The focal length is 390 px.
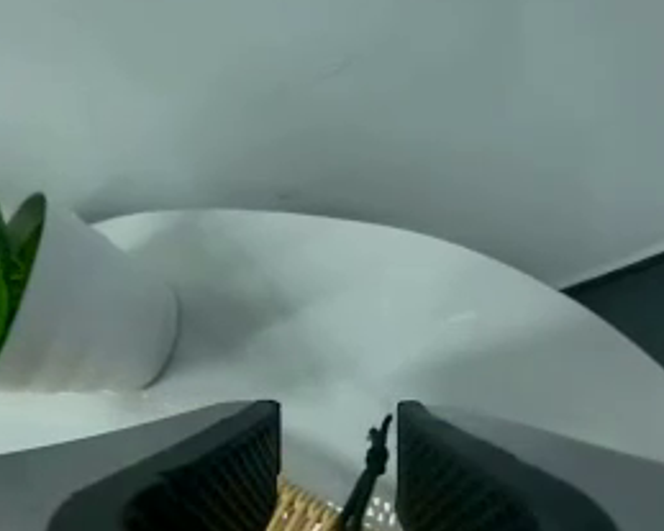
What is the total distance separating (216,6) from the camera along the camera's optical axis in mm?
204

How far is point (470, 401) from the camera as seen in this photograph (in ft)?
0.496

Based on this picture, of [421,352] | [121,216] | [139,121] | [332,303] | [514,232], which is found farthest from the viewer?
[514,232]

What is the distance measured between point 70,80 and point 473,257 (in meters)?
0.295

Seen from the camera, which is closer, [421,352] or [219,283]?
[421,352]

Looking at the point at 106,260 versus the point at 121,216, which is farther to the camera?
the point at 121,216

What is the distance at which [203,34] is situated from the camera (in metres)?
0.220

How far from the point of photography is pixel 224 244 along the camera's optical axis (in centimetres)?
25.6

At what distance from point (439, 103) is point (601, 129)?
17.8cm

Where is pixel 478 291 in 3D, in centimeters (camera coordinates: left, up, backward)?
(-6.4, -1.2, -16.4)

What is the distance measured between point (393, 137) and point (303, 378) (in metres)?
0.217

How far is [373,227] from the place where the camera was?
8.01 inches

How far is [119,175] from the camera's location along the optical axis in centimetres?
32.9

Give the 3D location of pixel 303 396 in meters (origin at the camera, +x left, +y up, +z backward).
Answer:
(0.014, -0.065, -0.190)

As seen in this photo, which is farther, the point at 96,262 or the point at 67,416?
the point at 67,416

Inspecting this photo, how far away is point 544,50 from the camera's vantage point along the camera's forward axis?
0.242 meters

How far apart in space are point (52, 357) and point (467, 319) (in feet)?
0.633

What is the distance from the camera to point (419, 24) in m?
0.226

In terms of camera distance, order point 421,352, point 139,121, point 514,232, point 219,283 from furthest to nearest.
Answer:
point 514,232 > point 139,121 > point 219,283 > point 421,352

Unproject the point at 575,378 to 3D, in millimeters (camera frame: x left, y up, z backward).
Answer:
(-92, -45, -133)

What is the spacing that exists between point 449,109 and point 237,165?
0.190m

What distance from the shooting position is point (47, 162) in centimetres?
30.4

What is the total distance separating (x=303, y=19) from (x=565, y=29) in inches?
7.56
